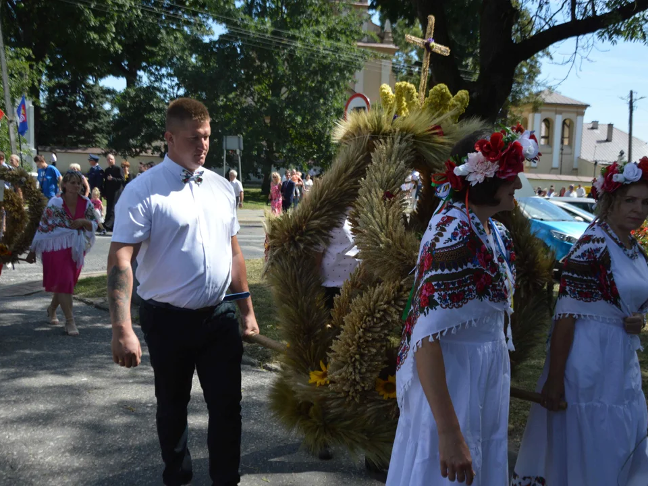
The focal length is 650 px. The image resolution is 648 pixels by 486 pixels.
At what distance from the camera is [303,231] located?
3.86 m

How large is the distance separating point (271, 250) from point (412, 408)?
71.5 inches

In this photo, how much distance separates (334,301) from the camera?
11.8 feet

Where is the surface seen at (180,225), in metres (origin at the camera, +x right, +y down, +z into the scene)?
(-0.69, -0.09, 3.13)

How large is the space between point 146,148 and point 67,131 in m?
5.34

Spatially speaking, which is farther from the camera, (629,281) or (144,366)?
(144,366)

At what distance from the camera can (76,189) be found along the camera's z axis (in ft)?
23.2

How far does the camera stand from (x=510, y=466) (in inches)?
160

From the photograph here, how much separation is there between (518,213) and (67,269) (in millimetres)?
5027

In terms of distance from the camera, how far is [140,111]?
3964 centimetres

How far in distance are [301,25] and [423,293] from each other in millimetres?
33539

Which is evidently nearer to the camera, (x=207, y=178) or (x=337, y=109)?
(x=207, y=178)

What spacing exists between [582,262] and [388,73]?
46.6 meters

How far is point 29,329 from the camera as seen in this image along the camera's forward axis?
7.03 metres

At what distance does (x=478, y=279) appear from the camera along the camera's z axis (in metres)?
2.25

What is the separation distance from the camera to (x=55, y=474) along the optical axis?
3.71 m

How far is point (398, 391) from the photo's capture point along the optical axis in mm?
2463

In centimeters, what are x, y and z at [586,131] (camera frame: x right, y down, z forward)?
(3072, -1309, 7554)

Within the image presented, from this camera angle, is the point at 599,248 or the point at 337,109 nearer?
the point at 599,248

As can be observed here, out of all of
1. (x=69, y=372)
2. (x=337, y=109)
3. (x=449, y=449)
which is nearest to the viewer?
(x=449, y=449)

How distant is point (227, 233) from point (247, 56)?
31.7 m

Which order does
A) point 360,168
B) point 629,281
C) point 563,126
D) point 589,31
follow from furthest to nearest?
1. point 563,126
2. point 589,31
3. point 360,168
4. point 629,281

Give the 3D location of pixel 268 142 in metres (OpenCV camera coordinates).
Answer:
(-2.97, -5.35, 34.52)
